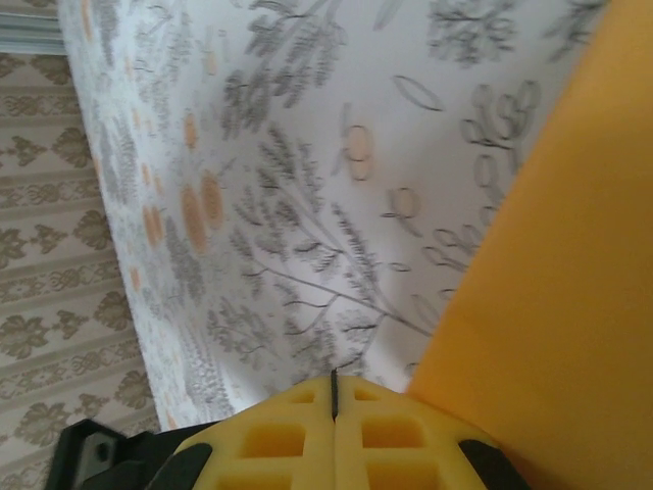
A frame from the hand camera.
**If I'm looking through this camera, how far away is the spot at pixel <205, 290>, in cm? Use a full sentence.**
The distance from the camera to the spot at pixel <205, 290> is 24.4 centimetres.

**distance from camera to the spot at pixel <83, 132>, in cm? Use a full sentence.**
The spot at pixel <83, 132> is at a depth of 66.8 centimetres.

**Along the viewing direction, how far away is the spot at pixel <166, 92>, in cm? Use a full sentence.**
Along the camera's viewing axis, the spot at pixel <166, 92> is 22.2 centimetres out.

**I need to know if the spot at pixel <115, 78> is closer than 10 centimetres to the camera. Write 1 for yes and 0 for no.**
0

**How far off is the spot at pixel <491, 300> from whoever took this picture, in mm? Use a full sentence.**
The spot at pixel <491, 300> has a depth from the camera of 66 millimetres.

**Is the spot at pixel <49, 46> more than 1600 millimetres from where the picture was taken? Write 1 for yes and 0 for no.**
0

